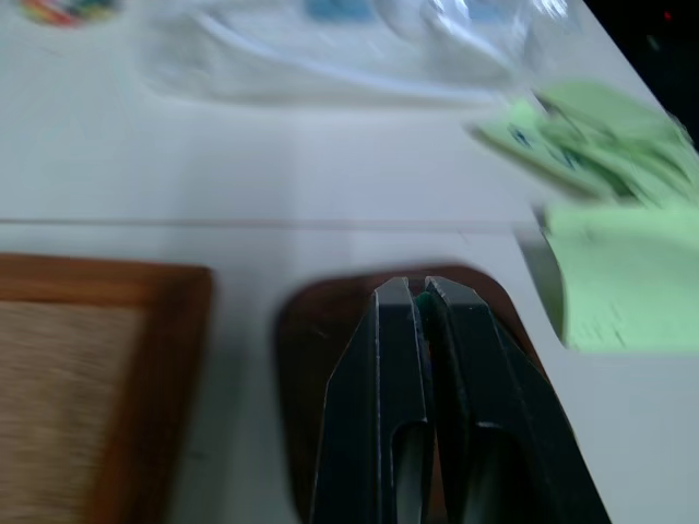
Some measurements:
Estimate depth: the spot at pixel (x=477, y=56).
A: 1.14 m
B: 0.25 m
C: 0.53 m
B
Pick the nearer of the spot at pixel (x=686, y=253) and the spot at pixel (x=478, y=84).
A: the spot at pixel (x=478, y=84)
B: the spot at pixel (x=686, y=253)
B
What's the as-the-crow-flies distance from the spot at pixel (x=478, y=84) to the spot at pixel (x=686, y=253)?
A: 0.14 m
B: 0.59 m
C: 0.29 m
A
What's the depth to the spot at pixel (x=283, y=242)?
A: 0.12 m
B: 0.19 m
B
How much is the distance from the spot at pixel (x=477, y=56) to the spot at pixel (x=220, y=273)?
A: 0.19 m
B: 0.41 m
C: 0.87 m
A
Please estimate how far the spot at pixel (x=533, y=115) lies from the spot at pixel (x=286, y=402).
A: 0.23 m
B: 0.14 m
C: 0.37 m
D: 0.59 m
A
